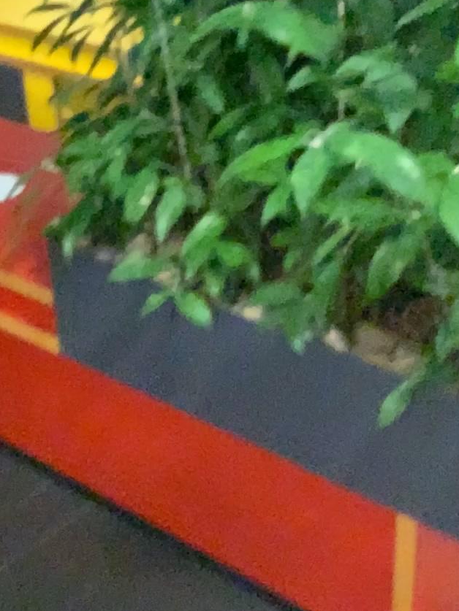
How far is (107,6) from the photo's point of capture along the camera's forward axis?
5.70 feet

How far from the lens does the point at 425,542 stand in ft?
5.42

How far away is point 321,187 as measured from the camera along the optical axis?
1.20 metres

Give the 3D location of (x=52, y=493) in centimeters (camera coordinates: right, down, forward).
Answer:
(-33, 35, 215)

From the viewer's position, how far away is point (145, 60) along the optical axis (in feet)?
5.34

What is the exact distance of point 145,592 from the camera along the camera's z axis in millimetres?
1921

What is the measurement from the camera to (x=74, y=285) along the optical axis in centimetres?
187

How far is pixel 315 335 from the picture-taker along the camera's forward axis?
1534mm

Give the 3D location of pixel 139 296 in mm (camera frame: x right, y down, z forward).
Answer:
(-133, -13, 1748)

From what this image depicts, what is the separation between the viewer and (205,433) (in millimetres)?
1796

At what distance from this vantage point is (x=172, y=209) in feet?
5.35

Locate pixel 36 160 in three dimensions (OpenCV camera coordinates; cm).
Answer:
(-38, -29, 231)
